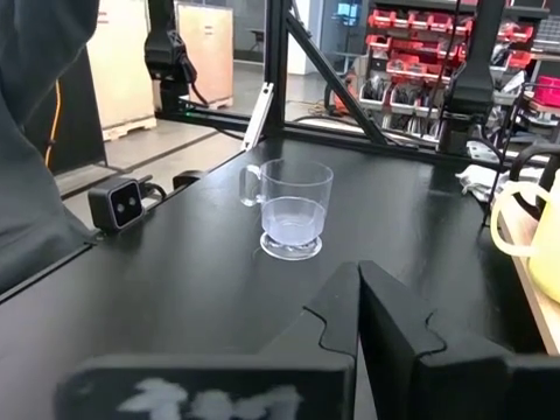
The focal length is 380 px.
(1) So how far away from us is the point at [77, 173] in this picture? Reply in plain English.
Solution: 2.348 m.
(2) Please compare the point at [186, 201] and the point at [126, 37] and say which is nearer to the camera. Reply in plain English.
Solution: the point at [186, 201]
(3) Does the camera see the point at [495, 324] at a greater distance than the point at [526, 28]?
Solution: nope
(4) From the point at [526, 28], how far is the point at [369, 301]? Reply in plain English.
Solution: I get 2.131 m.
